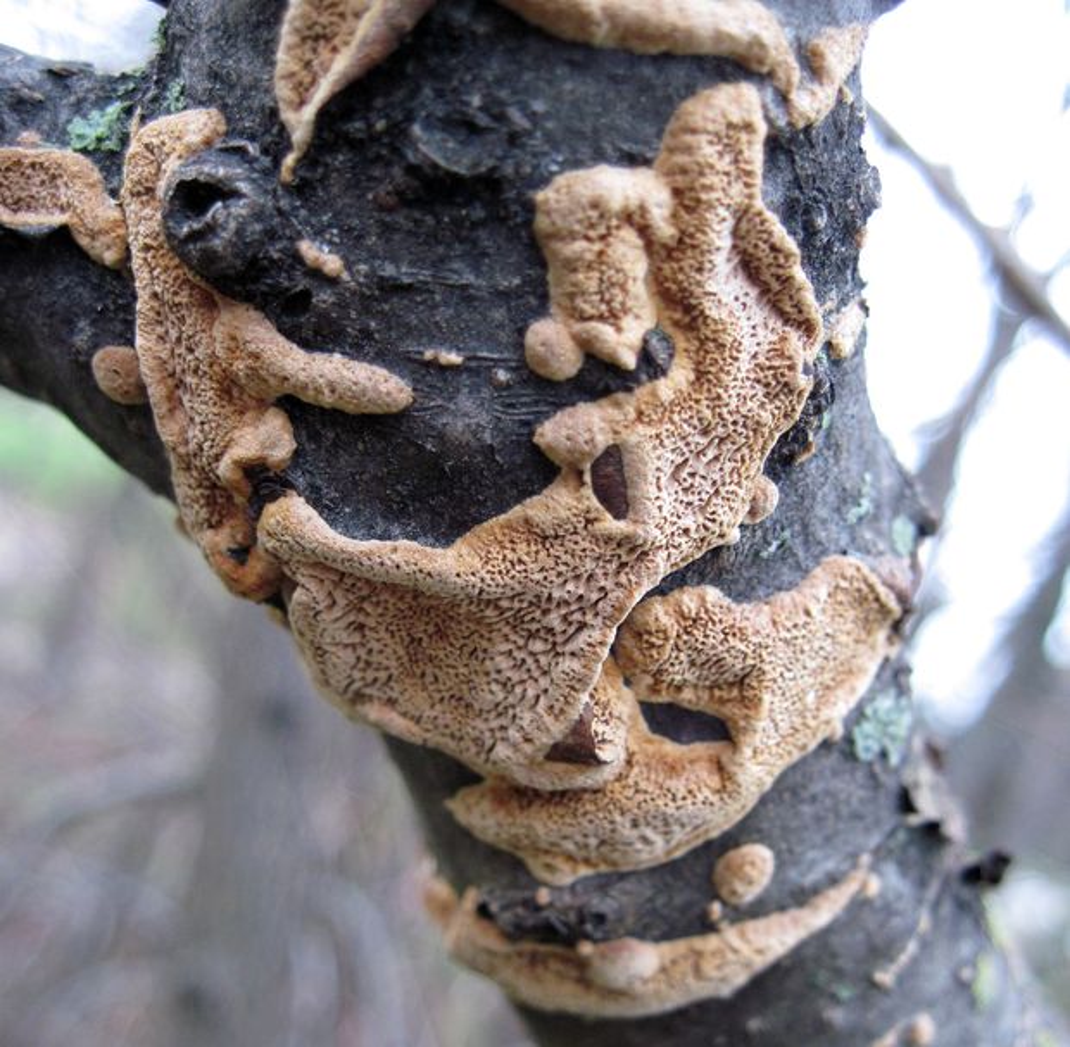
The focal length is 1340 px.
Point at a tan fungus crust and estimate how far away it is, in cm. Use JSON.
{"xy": [608, 499], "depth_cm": 11.1}
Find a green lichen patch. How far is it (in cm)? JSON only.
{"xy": [882, 728], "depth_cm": 14.5}
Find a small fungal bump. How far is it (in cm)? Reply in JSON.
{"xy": [623, 963], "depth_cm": 14.1}
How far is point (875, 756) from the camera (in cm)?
14.5
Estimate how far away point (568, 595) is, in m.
0.115
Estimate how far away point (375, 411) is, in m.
0.112
